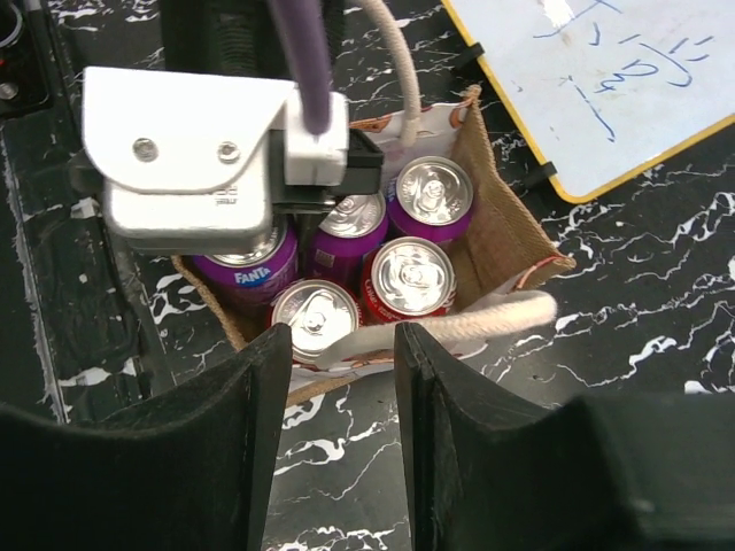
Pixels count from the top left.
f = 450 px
camera to the cream handle at pixel column 494, row 312 distance pls
No need to be exact.
Answer: Approximately 154 mm
Of the surface at column 153, row 48 and the surface at column 322, row 187, which one is farther from the camera?
Answer: The surface at column 153, row 48
Let me check the distance from the surface at column 153, row 48 to the cream handle at pixel column 494, row 312. No need to be exact.
Answer: Approximately 490 mm
Depth of the surface at column 467, row 388 from the viewer? No need to be exact.
Answer: Approximately 89 mm
Can you tell me whether the surface at column 136, row 447 or the surface at column 32, row 79 is closer to the camera?
Answer: The surface at column 136, row 447
